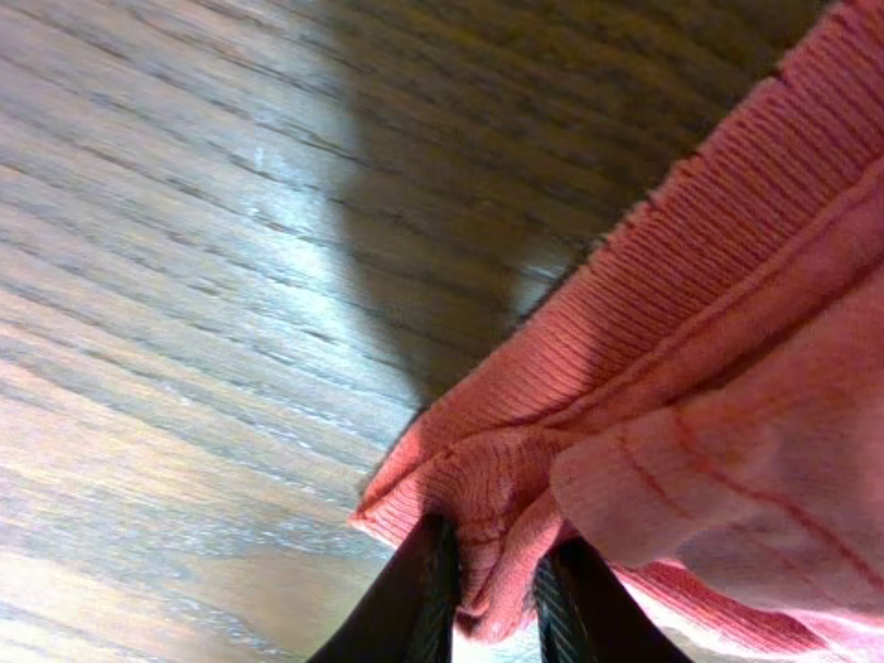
Query: Tell me the sideways offset of the coral cloth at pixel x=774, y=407 relative to the end effector.
A. 33 millimetres left B. 33 millimetres right
Result: B. 33 millimetres right
Query: Guess how far the coral cloth is from the lens.
A. 41 millimetres B. 68 millimetres C. 24 millimetres D. 114 millimetres
Result: B. 68 millimetres
